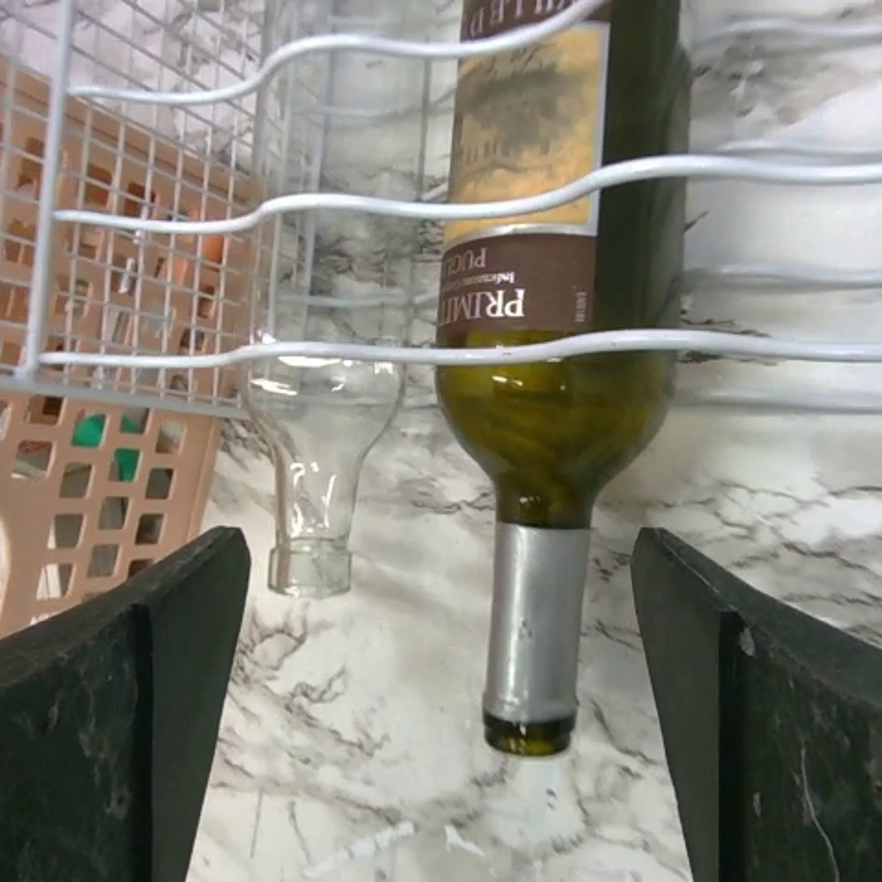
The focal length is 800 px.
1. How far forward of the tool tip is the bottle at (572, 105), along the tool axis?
127 millimetres forward.
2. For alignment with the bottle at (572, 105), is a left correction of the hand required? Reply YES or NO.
NO
